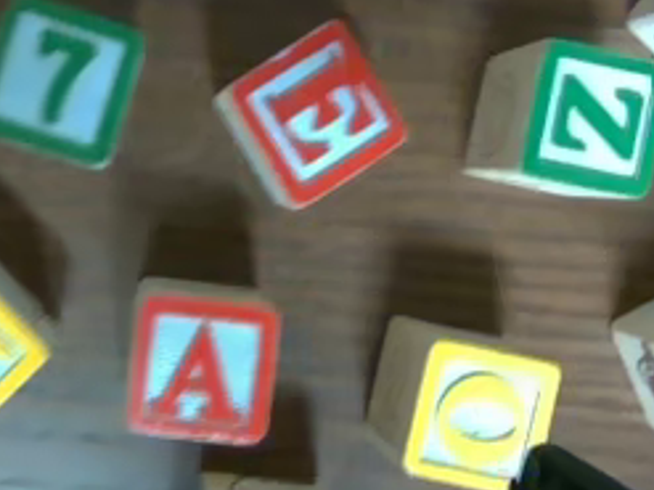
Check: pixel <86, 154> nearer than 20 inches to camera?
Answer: Yes.
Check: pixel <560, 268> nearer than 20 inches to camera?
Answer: Yes.
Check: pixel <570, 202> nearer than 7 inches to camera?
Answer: No.
